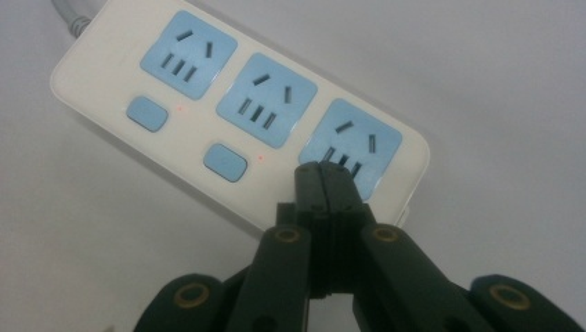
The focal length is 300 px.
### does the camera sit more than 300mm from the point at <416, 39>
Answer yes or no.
No.

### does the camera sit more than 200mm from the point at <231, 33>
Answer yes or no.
No.

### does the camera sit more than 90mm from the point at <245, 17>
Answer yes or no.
Yes.

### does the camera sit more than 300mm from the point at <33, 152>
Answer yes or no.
No.

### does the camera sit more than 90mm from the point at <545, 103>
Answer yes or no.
Yes.

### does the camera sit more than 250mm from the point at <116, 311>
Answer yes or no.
No.

